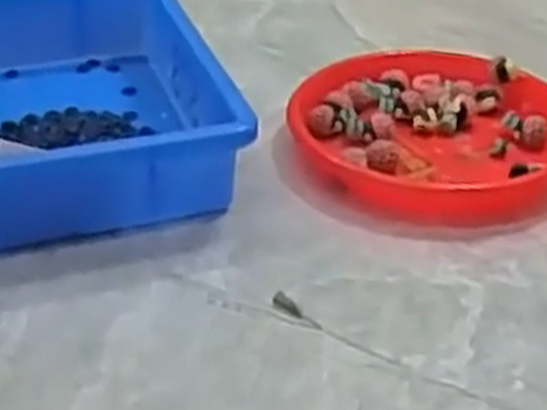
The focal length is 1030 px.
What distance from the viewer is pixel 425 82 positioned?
0.704m

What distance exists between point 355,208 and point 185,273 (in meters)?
0.116

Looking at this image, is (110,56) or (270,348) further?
(110,56)

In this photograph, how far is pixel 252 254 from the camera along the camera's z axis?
56.3 cm

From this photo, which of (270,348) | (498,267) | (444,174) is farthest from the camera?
(444,174)

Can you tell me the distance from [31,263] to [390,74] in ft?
0.947

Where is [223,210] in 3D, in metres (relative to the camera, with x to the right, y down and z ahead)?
(-0.029, 0.003, 0.593)

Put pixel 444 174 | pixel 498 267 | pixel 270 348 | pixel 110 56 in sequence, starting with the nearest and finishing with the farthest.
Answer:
1. pixel 270 348
2. pixel 498 267
3. pixel 444 174
4. pixel 110 56

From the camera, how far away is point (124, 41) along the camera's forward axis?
75.7 cm

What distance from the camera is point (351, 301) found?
20.80 inches

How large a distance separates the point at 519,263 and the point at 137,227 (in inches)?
8.23

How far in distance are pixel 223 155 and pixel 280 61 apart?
0.206 m

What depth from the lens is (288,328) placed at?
0.510m

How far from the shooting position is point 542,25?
2.705 feet

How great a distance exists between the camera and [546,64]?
0.777 meters

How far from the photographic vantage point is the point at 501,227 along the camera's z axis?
59.5 cm

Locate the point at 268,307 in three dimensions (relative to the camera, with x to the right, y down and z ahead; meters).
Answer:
(-0.002, 0.052, 0.526)

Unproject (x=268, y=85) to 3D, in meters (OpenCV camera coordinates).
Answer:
(-0.003, -0.084, 0.723)

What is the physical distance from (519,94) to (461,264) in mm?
176

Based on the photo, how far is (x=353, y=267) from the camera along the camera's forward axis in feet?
1.818

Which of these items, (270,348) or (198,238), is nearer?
(270,348)

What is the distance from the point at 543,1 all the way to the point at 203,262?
45.1 cm

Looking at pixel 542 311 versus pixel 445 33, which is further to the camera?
pixel 445 33
